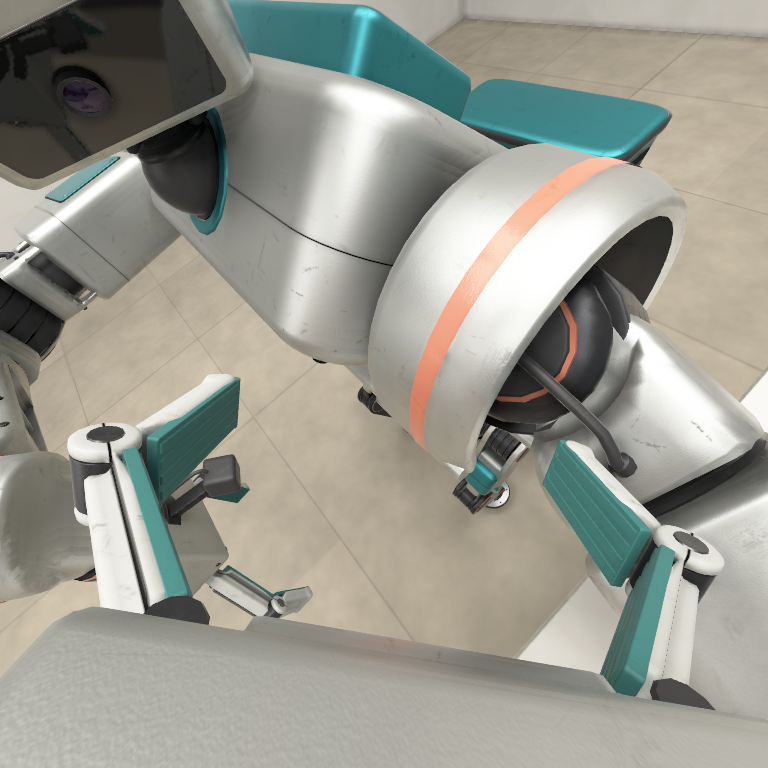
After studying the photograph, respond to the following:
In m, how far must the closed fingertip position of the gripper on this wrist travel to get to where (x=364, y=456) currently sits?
1.10

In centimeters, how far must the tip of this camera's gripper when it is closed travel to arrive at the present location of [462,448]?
4.4

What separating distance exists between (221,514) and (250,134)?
1280mm

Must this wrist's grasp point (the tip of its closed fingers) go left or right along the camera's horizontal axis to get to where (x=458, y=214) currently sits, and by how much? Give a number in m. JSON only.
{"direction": "right", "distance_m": 0.029}

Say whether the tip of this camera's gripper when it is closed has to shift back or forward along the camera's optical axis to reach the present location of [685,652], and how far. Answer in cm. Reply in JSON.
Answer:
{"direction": "back", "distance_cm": 8.7}

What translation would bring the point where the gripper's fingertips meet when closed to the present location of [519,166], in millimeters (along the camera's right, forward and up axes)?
(59, 8, 126)

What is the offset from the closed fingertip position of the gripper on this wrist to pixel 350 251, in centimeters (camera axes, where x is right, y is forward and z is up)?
(-2.6, 5.4, 10.2)

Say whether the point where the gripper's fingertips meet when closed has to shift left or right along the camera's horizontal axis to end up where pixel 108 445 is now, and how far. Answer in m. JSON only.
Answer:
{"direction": "left", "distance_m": 0.080}

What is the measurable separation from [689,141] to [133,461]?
2.25 metres

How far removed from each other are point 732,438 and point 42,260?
0.63 meters

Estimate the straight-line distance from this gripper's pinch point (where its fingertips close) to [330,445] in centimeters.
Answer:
115.8

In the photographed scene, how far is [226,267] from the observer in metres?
0.31

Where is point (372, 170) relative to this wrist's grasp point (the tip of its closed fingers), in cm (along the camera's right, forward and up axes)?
(-1.2, 3.1, 13.7)

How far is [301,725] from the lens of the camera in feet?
0.12

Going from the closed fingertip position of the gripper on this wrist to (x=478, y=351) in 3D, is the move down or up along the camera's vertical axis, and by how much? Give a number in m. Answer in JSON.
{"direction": "up", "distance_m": 0.036}

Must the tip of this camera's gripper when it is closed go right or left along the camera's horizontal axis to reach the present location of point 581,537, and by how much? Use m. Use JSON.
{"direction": "right", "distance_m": 0.068}

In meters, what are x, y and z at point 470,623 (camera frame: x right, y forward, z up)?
(0.218, 0.940, -0.603)

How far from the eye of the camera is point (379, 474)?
3.931ft

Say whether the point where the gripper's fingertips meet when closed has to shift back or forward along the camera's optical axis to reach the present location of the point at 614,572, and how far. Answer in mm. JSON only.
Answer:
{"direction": "back", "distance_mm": 49}

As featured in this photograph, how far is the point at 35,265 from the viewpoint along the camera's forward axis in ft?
1.42
